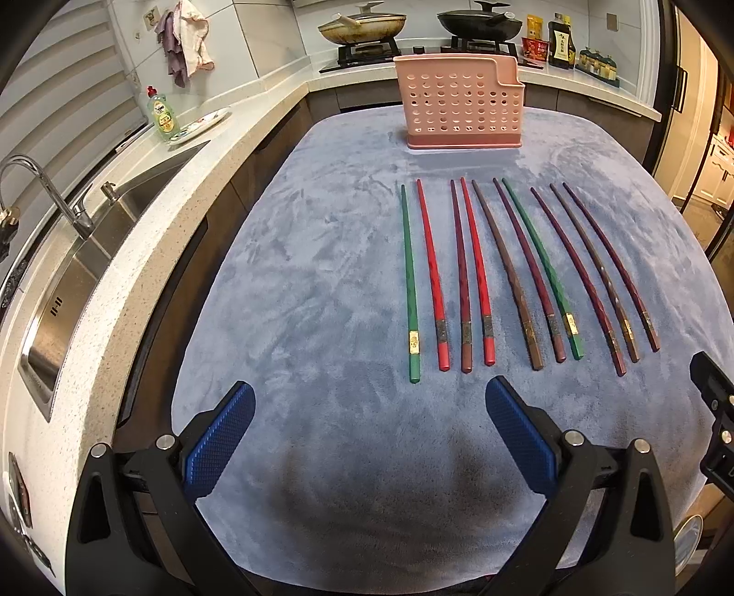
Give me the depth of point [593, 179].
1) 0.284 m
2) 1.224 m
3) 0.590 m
1
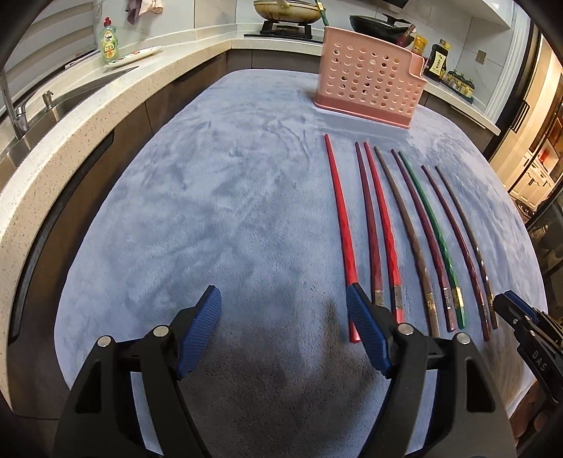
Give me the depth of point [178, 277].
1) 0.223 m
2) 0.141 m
2
